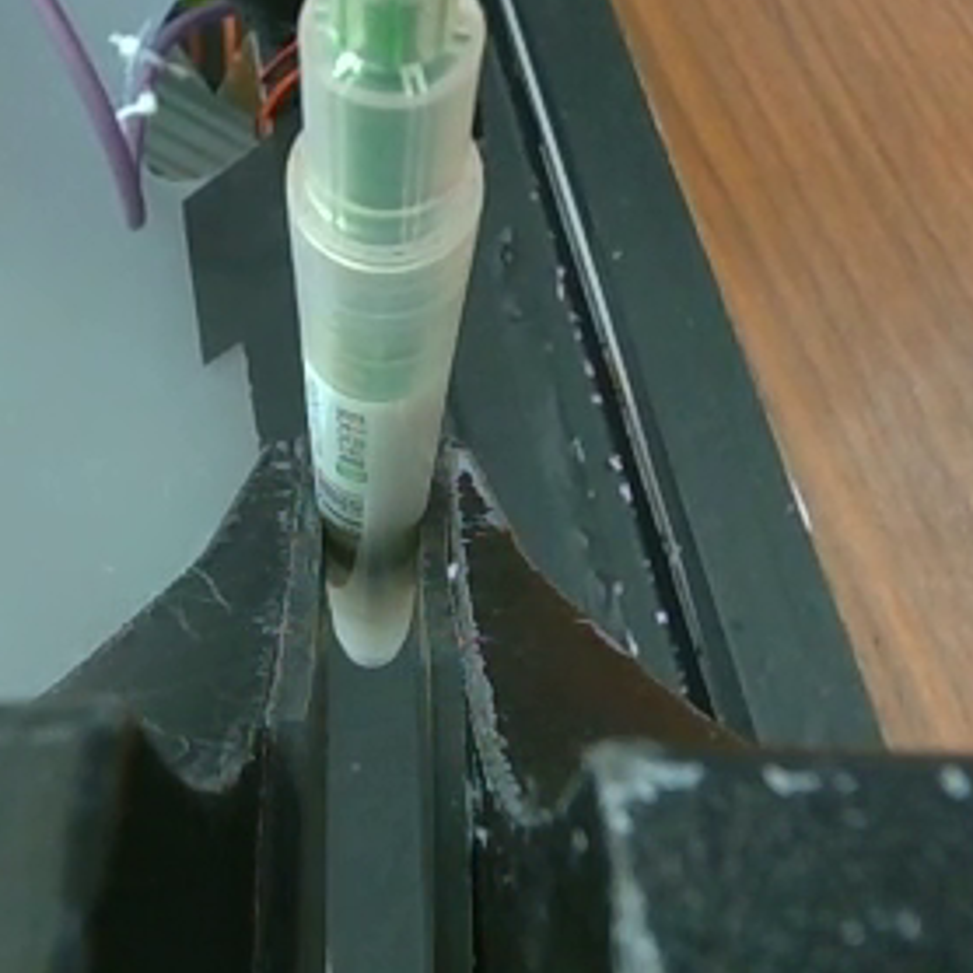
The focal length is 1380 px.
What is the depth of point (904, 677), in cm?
27.5
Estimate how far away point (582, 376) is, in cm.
34.8
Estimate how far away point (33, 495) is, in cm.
47.7
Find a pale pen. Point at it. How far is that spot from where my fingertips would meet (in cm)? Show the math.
Where the fingertips would meet: pixel (375, 475), depth ≈ 14.9 cm
Pale pen: pixel (379, 236), depth ≈ 8.8 cm
Ahead = object depth − fingertip depth = 8.8 − 14.9 = -6.1 cm
Right of the fingertips ≈ 0.1 cm
Down from the fingertips ≈ -2.3 cm
Straight-line distance = √(ahead² + right² + down²) = √((-6.1)² + 0.1² + (-2.3)²) = 6.5 cm
